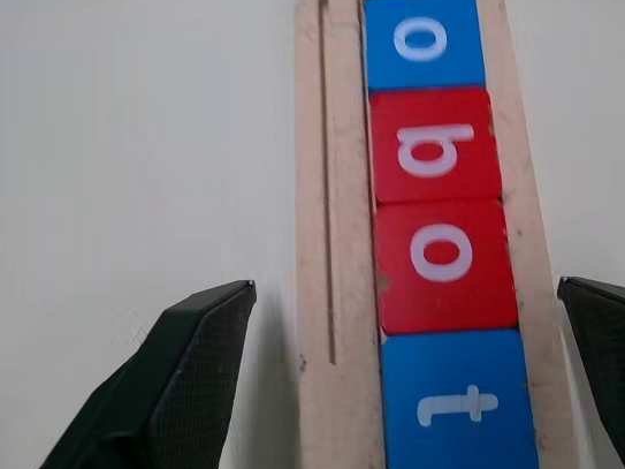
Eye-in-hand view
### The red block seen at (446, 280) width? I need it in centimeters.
2.9 cm

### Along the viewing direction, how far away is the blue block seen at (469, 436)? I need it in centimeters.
9.0 cm

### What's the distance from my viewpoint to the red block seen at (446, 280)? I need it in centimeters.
9.9 cm

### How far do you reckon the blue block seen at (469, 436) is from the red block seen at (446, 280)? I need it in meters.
0.032 m

